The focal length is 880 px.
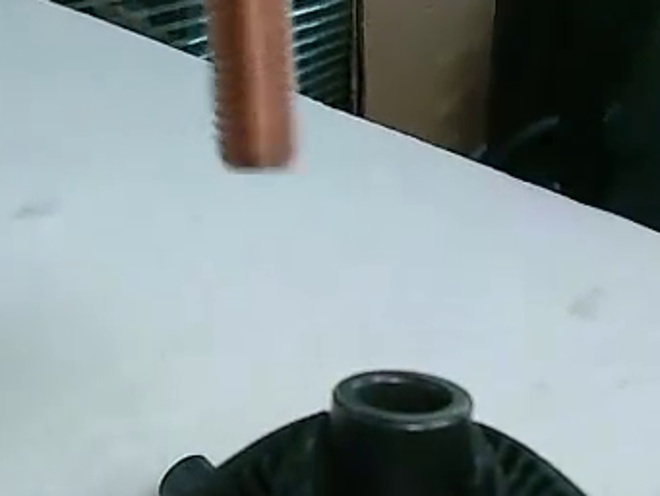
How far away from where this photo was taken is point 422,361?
0.327 m

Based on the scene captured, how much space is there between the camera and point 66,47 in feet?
1.844

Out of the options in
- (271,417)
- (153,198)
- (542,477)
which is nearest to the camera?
(542,477)

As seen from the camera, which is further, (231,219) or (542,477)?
(231,219)

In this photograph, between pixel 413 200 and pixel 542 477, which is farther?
pixel 413 200

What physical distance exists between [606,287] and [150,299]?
0.633ft

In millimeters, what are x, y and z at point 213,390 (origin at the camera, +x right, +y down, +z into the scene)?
(-40, 50, 308)

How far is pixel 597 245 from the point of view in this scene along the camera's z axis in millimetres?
404

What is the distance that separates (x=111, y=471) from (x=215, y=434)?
0.035m

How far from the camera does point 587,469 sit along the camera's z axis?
0.282m

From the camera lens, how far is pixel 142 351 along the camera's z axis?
324 mm

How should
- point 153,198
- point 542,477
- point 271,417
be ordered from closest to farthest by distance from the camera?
point 542,477 < point 271,417 < point 153,198

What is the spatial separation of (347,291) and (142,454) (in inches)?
4.57

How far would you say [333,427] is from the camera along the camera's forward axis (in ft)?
0.379

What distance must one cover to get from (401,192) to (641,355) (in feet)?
0.488

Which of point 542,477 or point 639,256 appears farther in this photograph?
point 639,256

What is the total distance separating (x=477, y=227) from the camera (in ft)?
1.353

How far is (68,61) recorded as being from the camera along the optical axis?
544mm

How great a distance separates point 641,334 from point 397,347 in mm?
102

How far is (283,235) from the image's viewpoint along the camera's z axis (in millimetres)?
397

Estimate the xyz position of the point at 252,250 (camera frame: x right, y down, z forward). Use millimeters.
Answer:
(-34, 1, 385)

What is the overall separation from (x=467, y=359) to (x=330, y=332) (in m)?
0.054

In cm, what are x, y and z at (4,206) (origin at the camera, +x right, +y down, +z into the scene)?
(-14.3, -1.8, 40.2)
